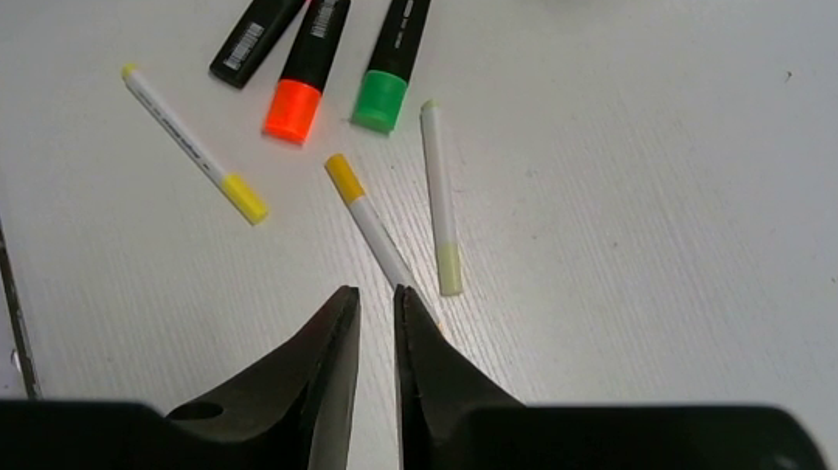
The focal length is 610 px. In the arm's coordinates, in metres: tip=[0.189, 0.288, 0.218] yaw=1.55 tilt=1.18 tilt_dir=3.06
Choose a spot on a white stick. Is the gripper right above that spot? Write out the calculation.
White stick: at (438, 177)
Spot straight below the gripper: (333, 365)
Offset right in the image ≈ 0.059 m
Offset up in the image ≈ 0.114 m
Image right, in the arm's axes = (cos(yaw), sin(yaw)) = (cos(1.55), sin(1.55)) = (0.021, 1.000)
Image up, in the arm's axes = (-sin(yaw), cos(yaw)) = (-1.000, 0.021)
Move = offset right · image right + offset up · image up = 0.059 · (0.021, 1.000) + 0.114 · (-1.000, 0.021) = (-0.113, 0.061) m
Goal = tip + move = (0.189, 0.288) + (-0.113, 0.061) = (0.076, 0.349) m
Length of the move = √((-0.113)² + 0.061²) = 0.128 m
Lined up (within 0.02 m)? 0.128 ≥ 0.02, so no
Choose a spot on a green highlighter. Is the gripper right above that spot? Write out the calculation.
Green highlighter: at (396, 47)
Spot straight below the gripper: (333, 365)
Offset right in the image ≈ 0.030 m
Offset up in the image ≈ 0.195 m
Image right, in the arm's axes = (cos(yaw), sin(yaw)) = (cos(1.55), sin(1.55)) = (0.021, 1.000)
Image up, in the arm's axes = (-sin(yaw), cos(yaw)) = (-1.000, 0.021)
Move = offset right · image right + offset up · image up = 0.030 · (0.021, 1.000) + 0.195 · (-1.000, 0.021) = (-0.194, 0.034) m
Goal = tip + move = (0.189, 0.288) + (-0.194, 0.034) = (-0.005, 0.322) m
Length of the move = √((-0.194)² + 0.034²) = 0.197 m
Lined up (within 0.02 m)? 0.197 ≥ 0.02, so no
